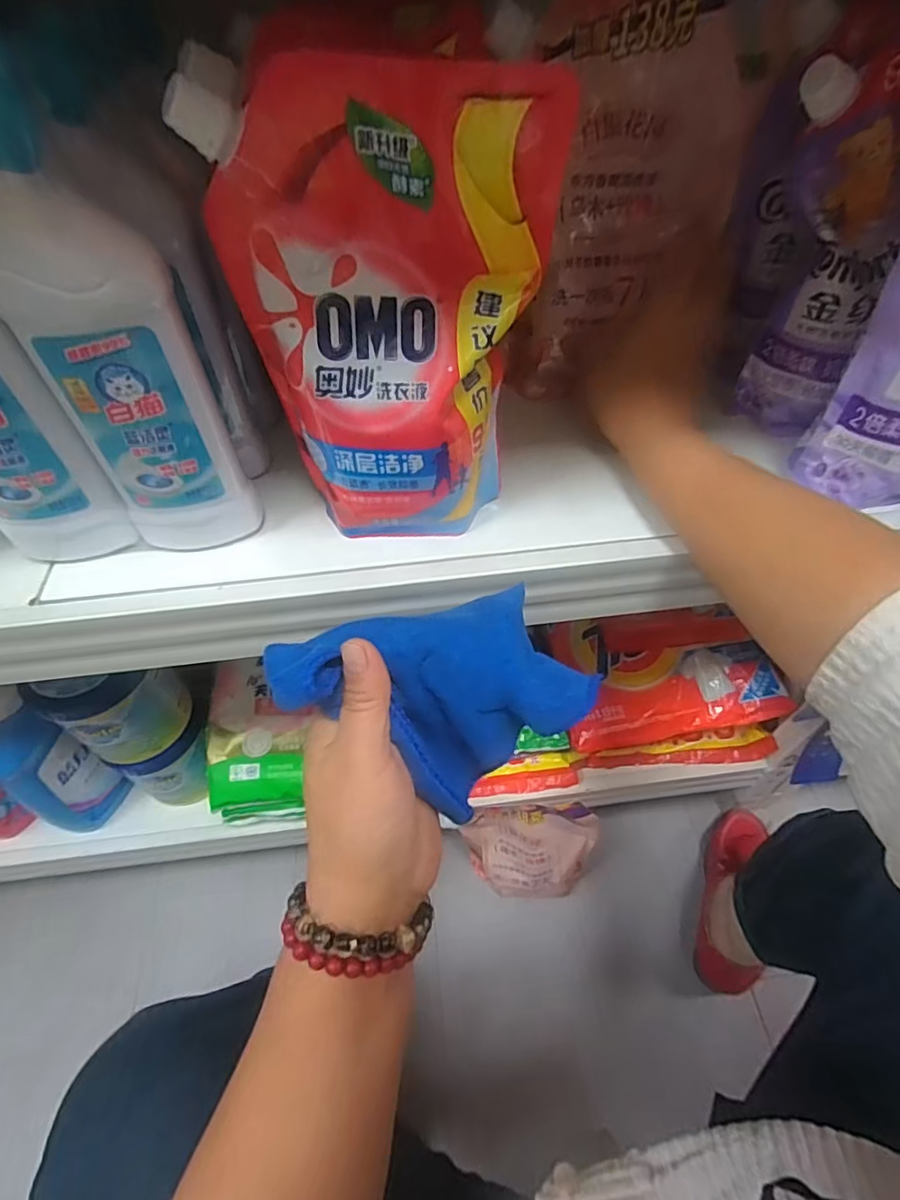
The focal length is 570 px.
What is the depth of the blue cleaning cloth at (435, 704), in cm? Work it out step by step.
Endpoints: (301, 642), (463, 824)
Physical size: about 12.8 cm
Size in the image = sqrt((463 - 301)^2 + (824 - 642)^2) = 244 px
Distance = focal length * physical size / size in the image = 570 * 12.8 / 244 = 29.9 cm
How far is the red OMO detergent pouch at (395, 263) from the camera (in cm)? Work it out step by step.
Endpoints: (370, 52), (370, 536)
Physical size: about 26.7 cm
Size in the image = 536 - 52 = 484 px
Distance = focal length * physical size / size in the image = 570 * 26.7 / 484 = 31.4 cm
